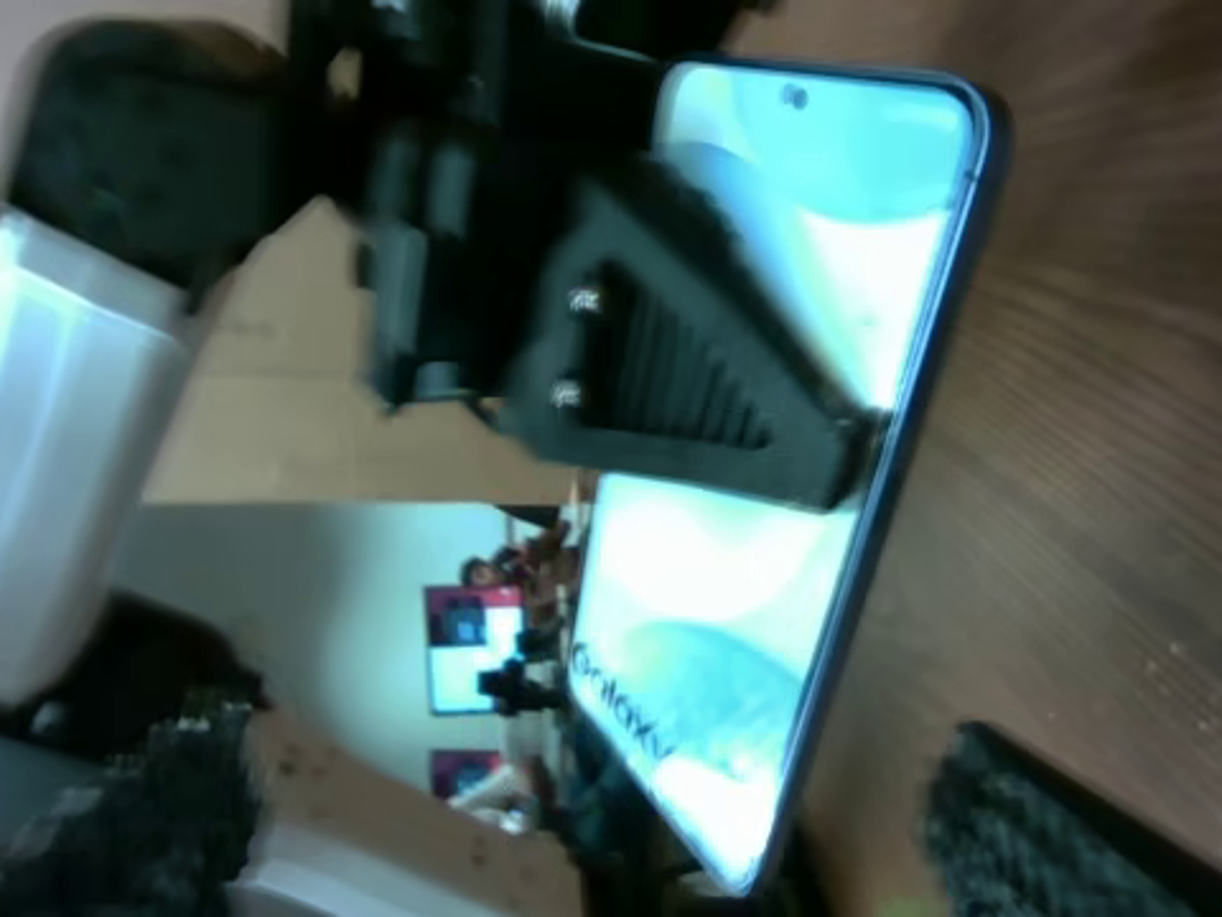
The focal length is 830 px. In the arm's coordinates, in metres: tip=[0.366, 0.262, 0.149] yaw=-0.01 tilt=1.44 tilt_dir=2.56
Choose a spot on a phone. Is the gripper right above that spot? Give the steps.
Phone: pixel (843, 161)
Spot straight below the gripper: right of the image
Error right in the image ≈ -0.023 m
Error up in the image ≈ 0.089 m
Image right, in the arm's axes = (cos(yaw), sin(yaw)) = (cos(-0.01), sin(-0.01)) = (1.000, -0.010)
Image up, in the arm's axes = (-sin(yaw), cos(yaw)) = (0.010, 1.000)
Move = error right × image right + error up × image up = -0.023 × (1.000, -0.010) + 0.089 × (0.010, 1.000) = (-0.022, 0.089) m
Target = tip + move = (0.366, 0.262) + (-0.022, 0.089) = (0.344, 0.351) m
Distance to move = √((-0.022)² + 0.089²) = 0.092 m
Lined up (within 0.02 m)? 0.092 ≥ 0.02, so no
